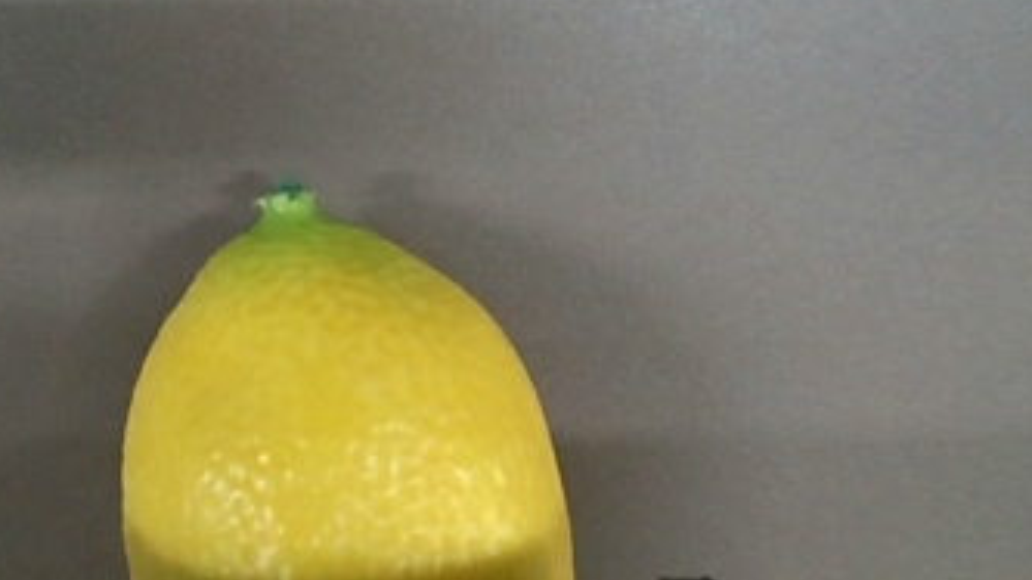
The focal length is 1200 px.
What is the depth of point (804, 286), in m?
0.195
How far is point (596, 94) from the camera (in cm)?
19.0
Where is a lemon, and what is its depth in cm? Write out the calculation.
Pixel: (348, 528)
Edge pixels: (125, 541), (558, 479)
Span in pixels = √((558 − 125)² + (541 − 479)²) = 437 px
Actual span ≈ 5.6 cm
Depth = focal length × actual span / span in pixels = 1200 × 5.6 / 437 = 15.4 cm
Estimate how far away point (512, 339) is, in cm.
19.7
